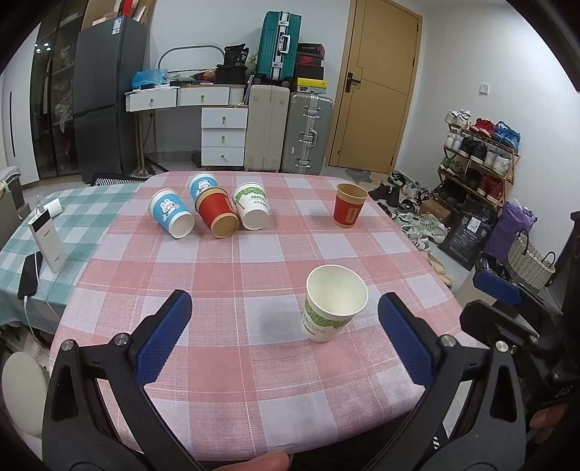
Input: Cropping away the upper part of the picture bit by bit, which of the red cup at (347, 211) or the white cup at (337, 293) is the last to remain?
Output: the white cup
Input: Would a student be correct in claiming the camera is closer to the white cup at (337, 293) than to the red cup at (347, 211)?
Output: yes
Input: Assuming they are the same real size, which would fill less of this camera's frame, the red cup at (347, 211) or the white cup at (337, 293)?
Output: the red cup
